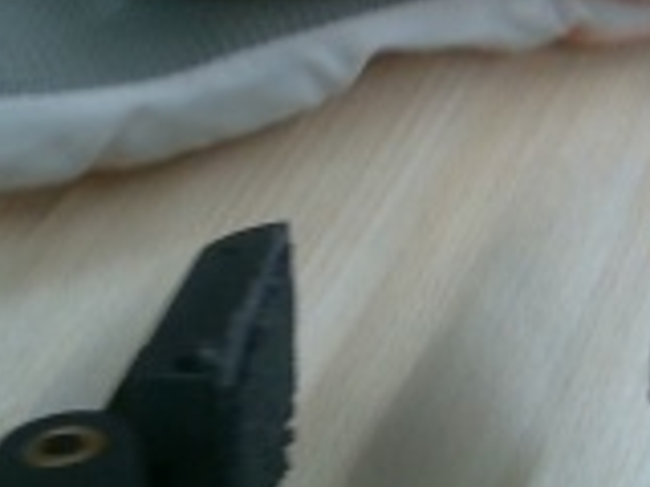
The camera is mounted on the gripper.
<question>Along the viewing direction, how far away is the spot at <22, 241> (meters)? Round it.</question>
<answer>About 0.13 meters.</answer>
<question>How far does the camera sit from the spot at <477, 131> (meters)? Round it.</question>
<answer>About 0.15 meters.</answer>
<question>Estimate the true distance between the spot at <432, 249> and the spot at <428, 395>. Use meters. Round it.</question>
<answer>About 0.02 meters.</answer>
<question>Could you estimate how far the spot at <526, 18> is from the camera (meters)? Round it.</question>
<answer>About 0.13 meters.</answer>
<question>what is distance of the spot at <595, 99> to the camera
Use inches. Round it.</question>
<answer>About 6 inches.</answer>
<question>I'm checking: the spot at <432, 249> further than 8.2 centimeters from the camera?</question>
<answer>Yes.</answer>
